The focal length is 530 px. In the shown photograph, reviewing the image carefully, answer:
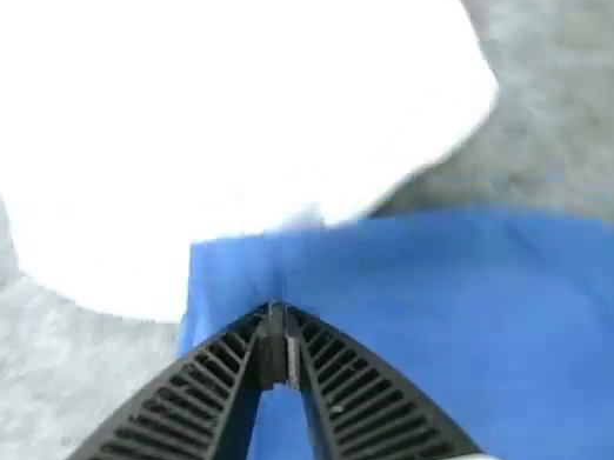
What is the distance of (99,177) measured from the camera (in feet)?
0.458

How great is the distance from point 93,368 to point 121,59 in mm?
97

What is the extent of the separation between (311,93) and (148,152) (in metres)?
0.044

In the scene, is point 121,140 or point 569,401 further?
point 569,401

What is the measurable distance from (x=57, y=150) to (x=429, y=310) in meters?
0.112

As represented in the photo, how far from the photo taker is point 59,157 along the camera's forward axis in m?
0.137

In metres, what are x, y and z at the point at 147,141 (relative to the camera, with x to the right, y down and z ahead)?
(-0.040, -0.022, 0.135)

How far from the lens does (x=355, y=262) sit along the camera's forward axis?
149 millimetres

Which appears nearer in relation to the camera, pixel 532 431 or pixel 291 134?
pixel 291 134

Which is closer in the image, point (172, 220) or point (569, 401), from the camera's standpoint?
point (172, 220)

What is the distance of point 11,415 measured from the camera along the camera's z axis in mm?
178

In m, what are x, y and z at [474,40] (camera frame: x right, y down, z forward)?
(0.039, -0.044, 0.125)

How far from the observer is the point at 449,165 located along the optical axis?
0.139m

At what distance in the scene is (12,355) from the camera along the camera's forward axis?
0.544 ft

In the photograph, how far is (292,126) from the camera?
134 mm

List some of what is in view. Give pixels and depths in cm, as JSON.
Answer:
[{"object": "crumpled white shirt", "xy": [215, 110], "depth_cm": 13.1}]

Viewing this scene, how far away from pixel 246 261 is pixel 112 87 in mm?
56

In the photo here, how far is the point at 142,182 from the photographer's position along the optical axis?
0.460 ft
